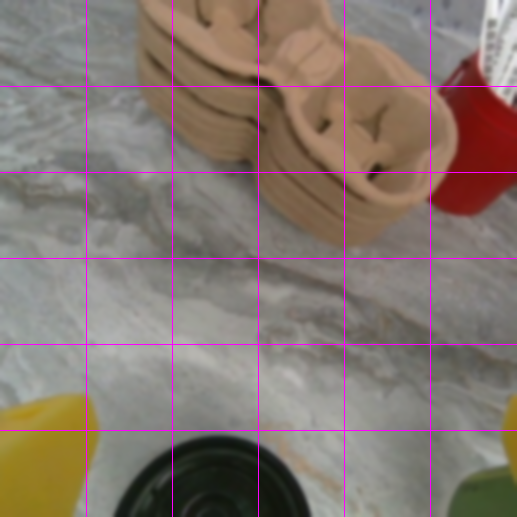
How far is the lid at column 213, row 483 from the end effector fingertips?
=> 0.15 metres.
